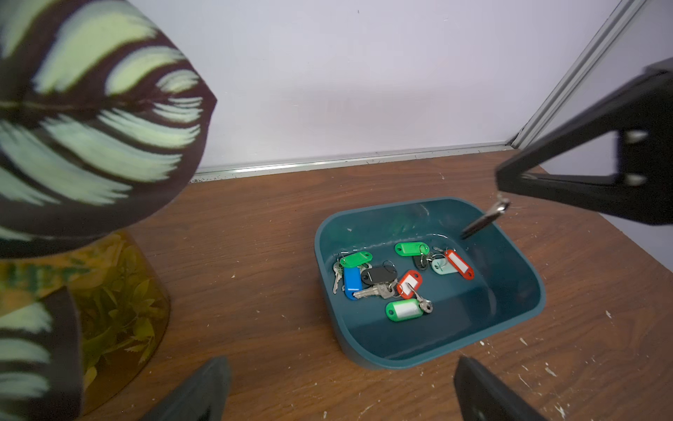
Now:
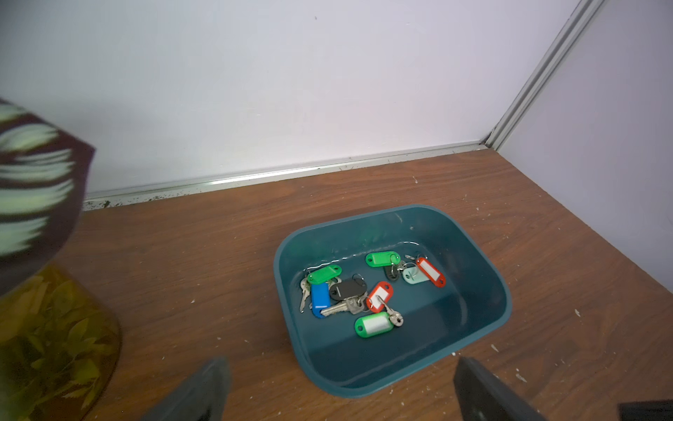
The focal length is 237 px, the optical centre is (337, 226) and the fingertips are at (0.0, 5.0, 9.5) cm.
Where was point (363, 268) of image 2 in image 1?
[392, 256]
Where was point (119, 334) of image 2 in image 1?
[169, 300]
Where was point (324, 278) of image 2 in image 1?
[356, 262]
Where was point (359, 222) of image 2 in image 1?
[391, 211]
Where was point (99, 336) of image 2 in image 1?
[155, 299]
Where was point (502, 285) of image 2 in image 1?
[536, 279]
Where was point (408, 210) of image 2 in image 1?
[441, 201]
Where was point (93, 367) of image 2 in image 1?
[150, 326]
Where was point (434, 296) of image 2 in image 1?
[463, 287]
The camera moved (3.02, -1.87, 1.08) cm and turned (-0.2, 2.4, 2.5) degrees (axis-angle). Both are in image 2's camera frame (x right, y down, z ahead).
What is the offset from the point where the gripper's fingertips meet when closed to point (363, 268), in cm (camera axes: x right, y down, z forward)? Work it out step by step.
Same point in image 1: (392, 256)
Lens distortion: small
Corrected for the turn = (392, 256) rotated by (0.2, -2.4, -2.5) degrees = (383, 253)
Shift in x = 383 - 363 = 20 px
Pixels from centre = 383 - 337 = 46 px
Depth = (focal length * move right - pixels from centre * move ahead) / shift = (237 * 3.02 - 46 * 1.08) / 20 = (715.74 - 49.68) / 20 = 666.06 / 20 = 33.3 cm
Right of the camera ≈ 3.7 cm
Down from the camera ≈ 5.5 cm
From the fingertips = (right, down, depth) - fingertips = (3.7, 5.5, 33.3) - (0.0, 5.0, 9.5) = (3.7, 0.5, 23.8) cm
Between the fingers? no
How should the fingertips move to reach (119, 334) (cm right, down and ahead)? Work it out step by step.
Same point in image 1: (169, 300)
Lens distortion: small
Corrected for the turn = (169, 300) rotated by (0.2, -2.4, -2.5) degrees = (157, 309)
Shift in x = 157 - 119 = 38 px
Pixels from centre = 157 - 337 = -180 px
Depth = (focal length * move right - pixels from centre * move ahead) / shift = (237 * 3.02 - (-180) * 1.08) / 38 = (715.74 - (-194.4)) / 38 = 910.14 / 38 = 24.0 cm
Right of the camera ≈ -22.2 cm
Down from the camera ≈ 10.1 cm
From the fingertips = (right, down, depth) - fingertips = (-22.2, 10.1, 24.0) - (0.0, 5.0, 9.5) = (-22.2, 5.1, 14.5) cm
Between the fingers? no
